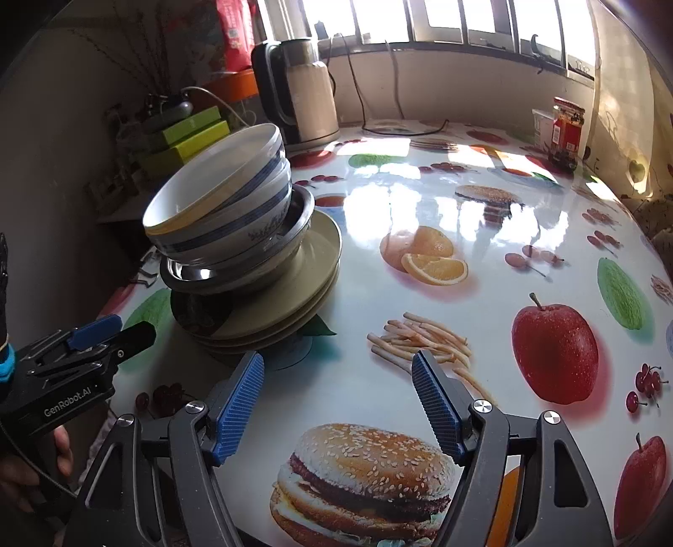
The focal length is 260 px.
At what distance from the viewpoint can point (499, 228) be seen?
214mm

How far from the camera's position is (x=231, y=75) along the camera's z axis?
444 mm

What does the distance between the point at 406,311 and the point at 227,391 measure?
0.128 meters

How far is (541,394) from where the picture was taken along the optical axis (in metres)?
0.111

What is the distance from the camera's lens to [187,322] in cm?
15.8

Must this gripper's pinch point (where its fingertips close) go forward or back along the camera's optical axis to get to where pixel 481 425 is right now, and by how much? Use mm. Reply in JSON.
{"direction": "back", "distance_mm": 66}

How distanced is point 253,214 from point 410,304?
11.9cm

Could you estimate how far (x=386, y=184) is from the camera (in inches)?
11.82

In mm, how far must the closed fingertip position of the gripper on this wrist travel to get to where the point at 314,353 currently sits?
40

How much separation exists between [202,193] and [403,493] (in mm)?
238

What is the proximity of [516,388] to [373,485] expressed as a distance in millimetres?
100

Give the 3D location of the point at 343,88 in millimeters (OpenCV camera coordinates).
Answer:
(20, -541, 561)

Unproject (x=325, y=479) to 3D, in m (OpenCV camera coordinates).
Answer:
(-0.006, 0.102, 0.108)

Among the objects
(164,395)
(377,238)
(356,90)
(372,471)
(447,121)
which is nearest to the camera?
(372,471)

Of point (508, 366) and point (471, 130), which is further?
point (471, 130)

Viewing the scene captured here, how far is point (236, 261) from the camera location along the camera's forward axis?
149 millimetres

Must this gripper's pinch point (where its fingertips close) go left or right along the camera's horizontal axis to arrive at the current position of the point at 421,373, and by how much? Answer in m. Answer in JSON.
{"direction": "right", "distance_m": 0.035}

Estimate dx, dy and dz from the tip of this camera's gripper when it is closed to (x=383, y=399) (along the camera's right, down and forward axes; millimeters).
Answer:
(26, 28, 7)

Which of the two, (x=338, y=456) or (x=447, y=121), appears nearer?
(x=338, y=456)

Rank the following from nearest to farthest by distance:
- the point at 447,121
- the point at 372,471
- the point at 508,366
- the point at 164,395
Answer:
the point at 372,471, the point at 508,366, the point at 164,395, the point at 447,121

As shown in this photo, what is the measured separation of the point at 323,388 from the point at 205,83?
0.752 m

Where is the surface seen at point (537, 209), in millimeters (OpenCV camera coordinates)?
(237, -90, 227)

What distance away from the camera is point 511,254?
190 mm

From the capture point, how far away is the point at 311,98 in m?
0.388

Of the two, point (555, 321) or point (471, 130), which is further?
point (471, 130)

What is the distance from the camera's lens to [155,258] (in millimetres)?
295

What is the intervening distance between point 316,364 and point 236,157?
173 mm
